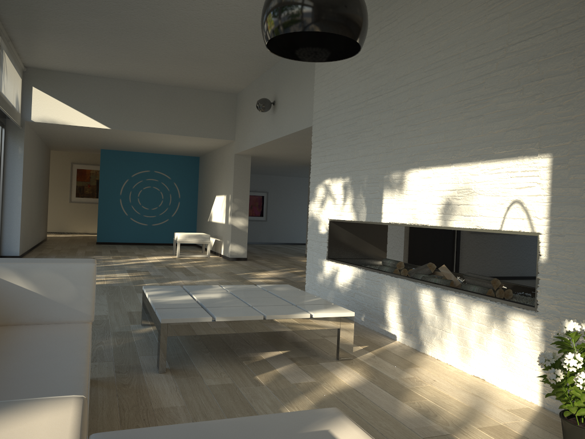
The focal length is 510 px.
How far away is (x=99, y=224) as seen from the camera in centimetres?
1168

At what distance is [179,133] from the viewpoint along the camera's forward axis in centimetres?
891

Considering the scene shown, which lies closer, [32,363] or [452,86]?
[32,363]

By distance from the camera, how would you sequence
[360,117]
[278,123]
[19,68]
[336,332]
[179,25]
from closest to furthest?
[336,332]
[360,117]
[179,25]
[278,123]
[19,68]

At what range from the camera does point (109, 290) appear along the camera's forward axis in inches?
216

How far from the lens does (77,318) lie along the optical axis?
7.76ft

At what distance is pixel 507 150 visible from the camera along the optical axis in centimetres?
286

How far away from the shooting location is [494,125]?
2.96 m

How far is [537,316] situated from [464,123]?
1257 mm

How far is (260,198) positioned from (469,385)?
1157cm

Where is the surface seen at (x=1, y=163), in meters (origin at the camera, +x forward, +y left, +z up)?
(7.84, 4.51, 0.77)

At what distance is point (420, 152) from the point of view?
143 inches

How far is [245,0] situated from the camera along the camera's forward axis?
16.8 ft

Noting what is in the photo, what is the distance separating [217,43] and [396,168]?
3612mm

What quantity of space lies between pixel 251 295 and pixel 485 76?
2170mm

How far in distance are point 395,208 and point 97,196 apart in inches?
518

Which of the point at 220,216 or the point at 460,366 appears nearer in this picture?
the point at 460,366

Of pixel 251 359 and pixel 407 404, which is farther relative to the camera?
pixel 251 359

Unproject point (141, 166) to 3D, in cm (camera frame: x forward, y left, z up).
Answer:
(1200, 356, 110)

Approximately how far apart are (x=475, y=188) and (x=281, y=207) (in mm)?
11431

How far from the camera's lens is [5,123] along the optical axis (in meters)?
7.89

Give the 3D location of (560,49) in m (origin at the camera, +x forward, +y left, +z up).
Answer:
(2.55, -1.35, 0.82)

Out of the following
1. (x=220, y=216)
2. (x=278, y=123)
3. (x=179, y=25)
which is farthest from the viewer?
(x=220, y=216)
